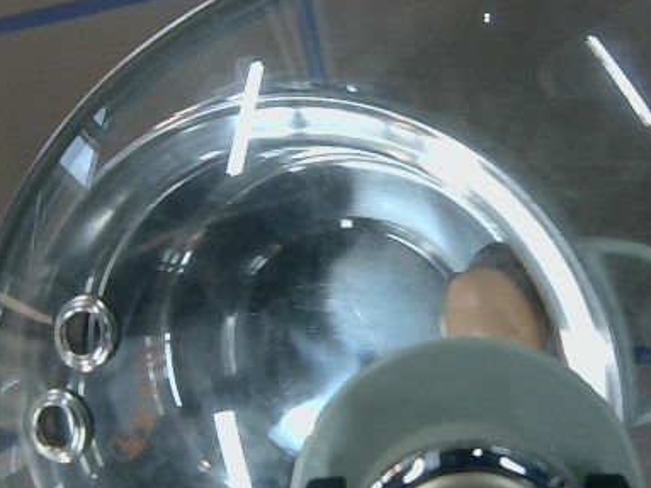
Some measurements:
- Depth reading at the point at (x=340, y=80) in centimetres? Leave out the unit.
= 22
- Depth reading at the point at (x=141, y=148) in centimetres? Leave out the unit.
= 23
- Depth reading at the point at (x=172, y=386) in centimetres? Leave out the unit.
= 25
- Depth reading at the point at (x=459, y=186) in centimetres? Leave out the unit.
= 24
- Depth reading at the point at (x=252, y=272) in centimetres? Leave out the unit.
= 25
- Depth reading at the point at (x=31, y=283) in centimetres? Leave out the unit.
= 23
